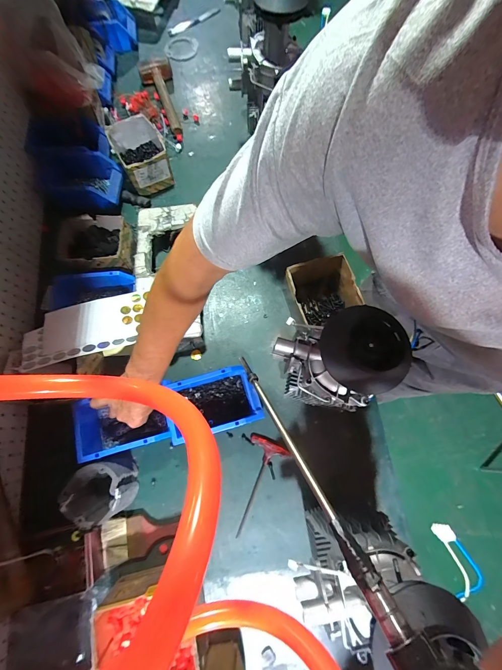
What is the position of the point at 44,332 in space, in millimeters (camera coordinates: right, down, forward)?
(-412, -6, 574)

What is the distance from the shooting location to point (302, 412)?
0.61 m

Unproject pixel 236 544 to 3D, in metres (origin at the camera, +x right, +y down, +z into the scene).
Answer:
(-0.029, 0.403, 0.553)

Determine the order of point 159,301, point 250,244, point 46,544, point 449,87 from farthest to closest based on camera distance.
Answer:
point 46,544 → point 159,301 → point 250,244 → point 449,87

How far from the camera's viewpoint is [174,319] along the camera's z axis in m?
0.41

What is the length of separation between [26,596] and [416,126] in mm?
764

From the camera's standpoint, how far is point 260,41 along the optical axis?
632mm

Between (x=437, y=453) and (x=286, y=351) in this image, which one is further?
(x=437, y=453)

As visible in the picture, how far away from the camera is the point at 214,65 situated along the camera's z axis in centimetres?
93.1

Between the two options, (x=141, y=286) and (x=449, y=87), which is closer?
(x=449, y=87)

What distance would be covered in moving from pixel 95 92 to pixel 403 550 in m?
1.15

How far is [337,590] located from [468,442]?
1.26m

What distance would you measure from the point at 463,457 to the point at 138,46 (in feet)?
6.61

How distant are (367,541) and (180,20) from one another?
5.161 feet

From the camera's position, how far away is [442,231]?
205 millimetres

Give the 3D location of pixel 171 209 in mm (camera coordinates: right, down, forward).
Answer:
(-193, -305, 700)

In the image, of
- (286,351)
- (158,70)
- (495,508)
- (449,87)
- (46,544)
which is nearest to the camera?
(449,87)

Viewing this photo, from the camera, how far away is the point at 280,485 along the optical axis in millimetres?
587

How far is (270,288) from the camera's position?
704 millimetres

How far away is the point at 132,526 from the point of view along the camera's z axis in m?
0.55

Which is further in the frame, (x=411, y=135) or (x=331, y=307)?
(x=331, y=307)

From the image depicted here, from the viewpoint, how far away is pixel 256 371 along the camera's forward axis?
64.8cm

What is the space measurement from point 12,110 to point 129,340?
2.035ft
